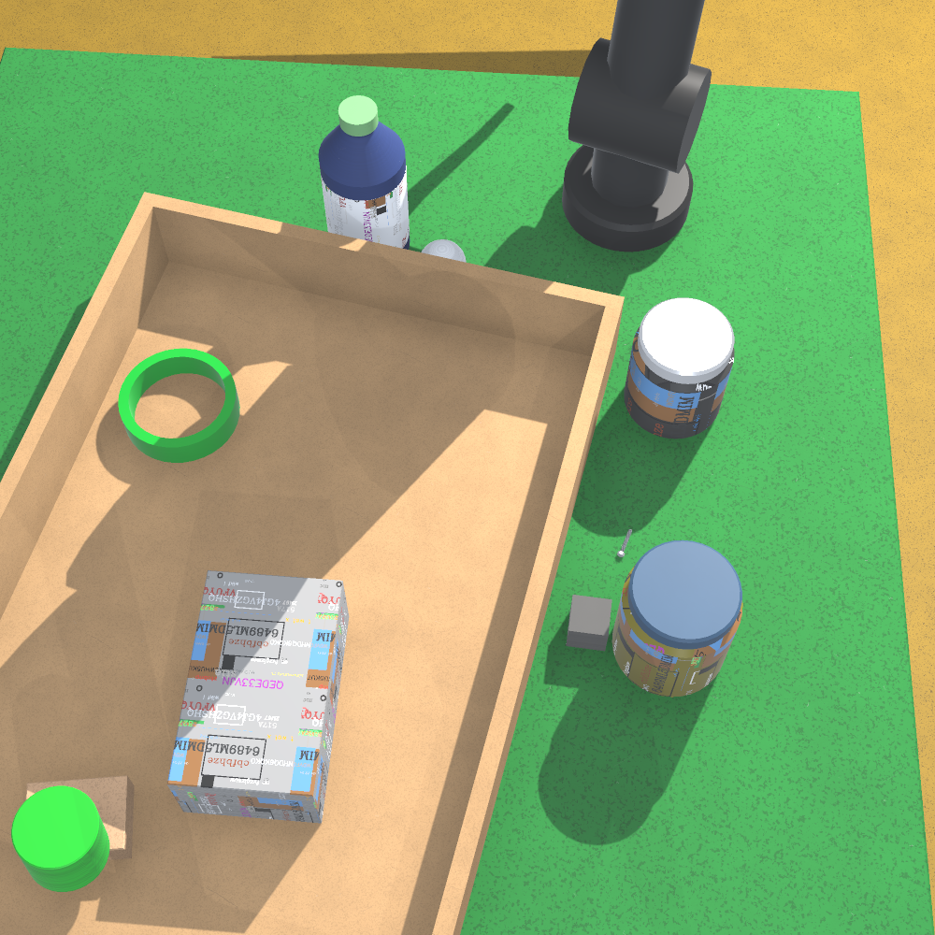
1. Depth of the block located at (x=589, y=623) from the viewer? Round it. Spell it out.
one hundred three centimetres
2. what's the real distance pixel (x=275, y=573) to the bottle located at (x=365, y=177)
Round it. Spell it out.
thirty-two centimetres
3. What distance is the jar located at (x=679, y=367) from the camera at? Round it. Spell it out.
one hundred six centimetres
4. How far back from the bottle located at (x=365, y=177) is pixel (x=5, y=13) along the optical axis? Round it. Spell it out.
one hundred forty-seven centimetres
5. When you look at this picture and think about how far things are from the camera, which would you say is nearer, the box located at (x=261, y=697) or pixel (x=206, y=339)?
the box located at (x=261, y=697)
